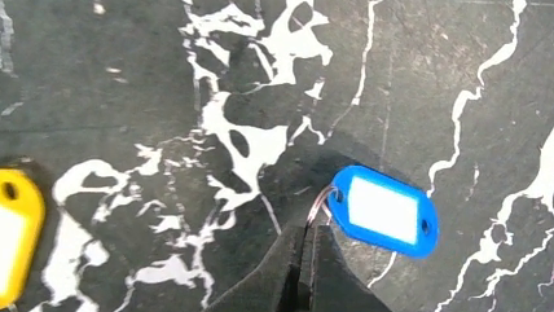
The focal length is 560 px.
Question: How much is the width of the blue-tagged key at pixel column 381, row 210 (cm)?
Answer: 2.1

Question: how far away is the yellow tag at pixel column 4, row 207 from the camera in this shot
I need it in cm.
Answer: 16.4

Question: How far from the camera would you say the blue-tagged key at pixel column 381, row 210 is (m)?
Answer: 0.176

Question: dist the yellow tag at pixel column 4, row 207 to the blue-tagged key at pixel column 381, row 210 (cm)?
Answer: 11.2

